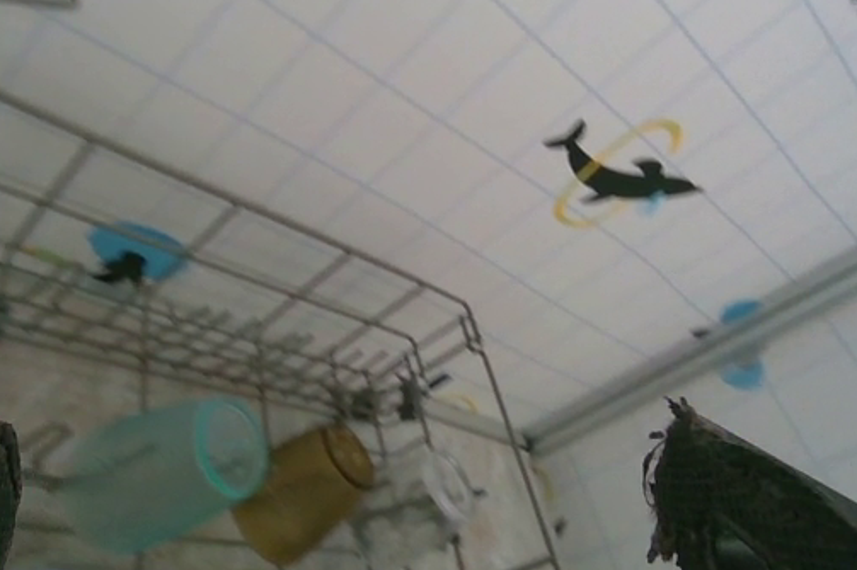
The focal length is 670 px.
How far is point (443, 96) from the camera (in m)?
0.497
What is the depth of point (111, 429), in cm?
38.9
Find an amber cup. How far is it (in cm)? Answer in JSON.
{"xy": [302, 495], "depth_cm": 42.4}
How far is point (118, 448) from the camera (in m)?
0.370
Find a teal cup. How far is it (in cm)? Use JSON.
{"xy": [154, 467], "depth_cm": 35.1}
